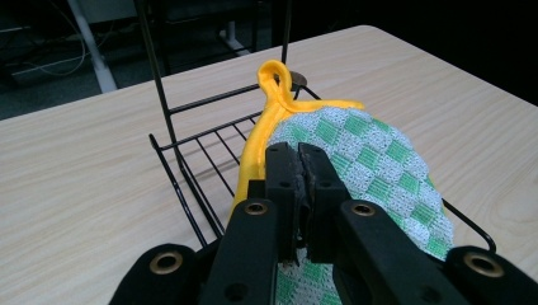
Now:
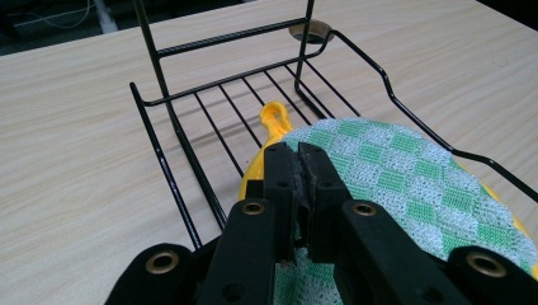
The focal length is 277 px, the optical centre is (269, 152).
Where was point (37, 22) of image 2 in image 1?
[33, 70]
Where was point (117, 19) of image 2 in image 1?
[110, 66]
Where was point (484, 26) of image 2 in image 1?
[428, 70]
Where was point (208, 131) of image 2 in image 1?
[208, 167]
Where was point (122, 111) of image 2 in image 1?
[135, 154]
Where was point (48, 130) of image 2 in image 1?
[75, 172]
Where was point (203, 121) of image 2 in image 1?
[203, 159]
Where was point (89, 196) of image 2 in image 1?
[113, 224]
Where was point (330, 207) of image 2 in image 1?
on the gripper
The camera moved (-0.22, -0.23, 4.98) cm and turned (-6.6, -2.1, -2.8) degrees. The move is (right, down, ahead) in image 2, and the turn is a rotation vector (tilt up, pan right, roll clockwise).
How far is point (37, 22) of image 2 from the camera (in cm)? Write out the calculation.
Same point in image 1: (33, 70)
Lens distortion: small
With the camera's turn undone = (33, 70) rotated by (6.6, 2.1, 2.8) degrees = (45, 25)
Disparity in x = 45 - 37 = 8 px, too small to triangulate
Depth ≈ 130.4 cm
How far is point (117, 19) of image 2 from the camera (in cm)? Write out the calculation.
Same point in image 1: (110, 66)
Lens distortion: small
With the camera's turn undone = (110, 66) rotated by (6.6, 2.1, 2.8) degrees = (122, 24)
Disparity in x = 122 - 117 = 5 px, too small to triangulate
Depth ≈ 135.6 cm
